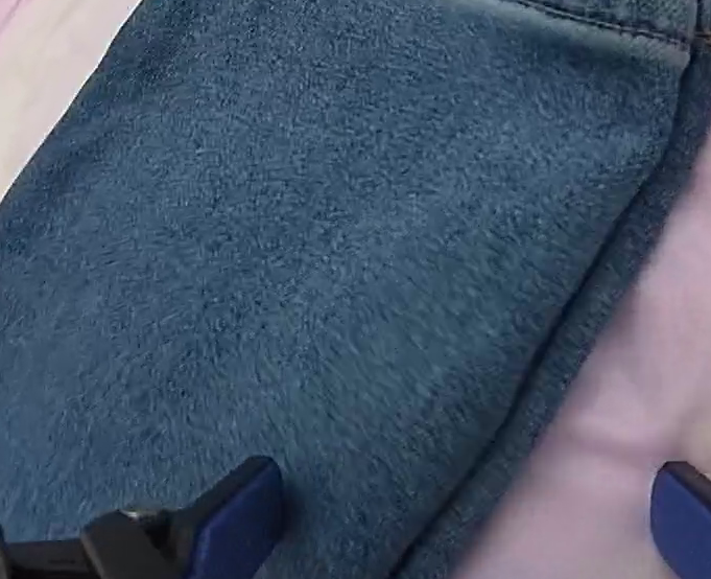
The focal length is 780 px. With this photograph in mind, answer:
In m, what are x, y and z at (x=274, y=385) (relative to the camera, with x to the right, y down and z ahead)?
(-0.019, 0.022, 0.181)

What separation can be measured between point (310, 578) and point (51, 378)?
119 millimetres

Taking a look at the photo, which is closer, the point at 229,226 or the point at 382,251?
the point at 382,251

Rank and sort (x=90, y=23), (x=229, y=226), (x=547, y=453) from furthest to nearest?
1. (x=90, y=23)
2. (x=229, y=226)
3. (x=547, y=453)

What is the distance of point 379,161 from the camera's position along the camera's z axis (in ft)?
0.631

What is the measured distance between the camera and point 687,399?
13.4 cm

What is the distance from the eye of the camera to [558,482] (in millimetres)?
145

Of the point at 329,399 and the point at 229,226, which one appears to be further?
the point at 229,226

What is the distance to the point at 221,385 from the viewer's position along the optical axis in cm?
19.0

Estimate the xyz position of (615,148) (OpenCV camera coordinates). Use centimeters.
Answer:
(5.5, -3.0, 15.6)

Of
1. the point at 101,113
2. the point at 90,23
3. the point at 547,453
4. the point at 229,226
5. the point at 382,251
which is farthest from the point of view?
the point at 90,23

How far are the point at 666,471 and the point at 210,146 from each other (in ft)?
0.522

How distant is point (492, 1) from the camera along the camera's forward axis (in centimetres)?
18.6

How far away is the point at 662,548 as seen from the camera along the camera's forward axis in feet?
0.407

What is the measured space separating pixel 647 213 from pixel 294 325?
0.085 metres

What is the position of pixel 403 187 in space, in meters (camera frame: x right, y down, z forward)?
(0.011, -0.024, 0.185)

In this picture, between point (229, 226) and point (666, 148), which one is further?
point (229, 226)

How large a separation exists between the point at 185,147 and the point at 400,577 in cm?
14.2

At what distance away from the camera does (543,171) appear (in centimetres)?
16.3

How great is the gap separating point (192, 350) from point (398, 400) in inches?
2.63

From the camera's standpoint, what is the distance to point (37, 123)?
1.046 feet

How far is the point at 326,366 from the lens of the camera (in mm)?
174

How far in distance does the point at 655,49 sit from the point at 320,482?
0.119 metres
